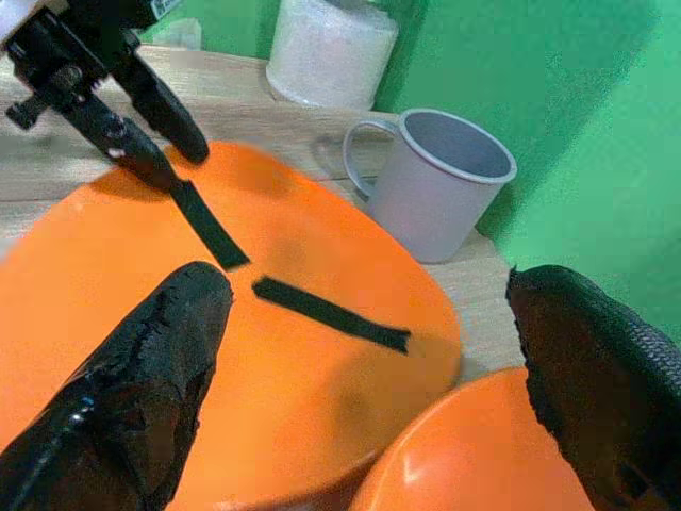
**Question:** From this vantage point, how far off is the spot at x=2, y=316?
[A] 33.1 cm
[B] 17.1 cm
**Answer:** [B] 17.1 cm

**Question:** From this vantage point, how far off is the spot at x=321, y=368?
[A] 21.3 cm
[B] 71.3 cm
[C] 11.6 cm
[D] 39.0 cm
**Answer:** [A] 21.3 cm

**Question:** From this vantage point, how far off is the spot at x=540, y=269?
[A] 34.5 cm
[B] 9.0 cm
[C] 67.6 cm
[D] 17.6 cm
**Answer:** [B] 9.0 cm

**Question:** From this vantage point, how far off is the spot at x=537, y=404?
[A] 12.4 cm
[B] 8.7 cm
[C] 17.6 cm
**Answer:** [B] 8.7 cm

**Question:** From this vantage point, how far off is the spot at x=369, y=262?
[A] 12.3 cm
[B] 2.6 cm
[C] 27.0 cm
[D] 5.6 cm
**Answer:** [C] 27.0 cm

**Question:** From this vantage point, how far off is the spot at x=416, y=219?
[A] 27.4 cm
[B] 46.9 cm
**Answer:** [A] 27.4 cm

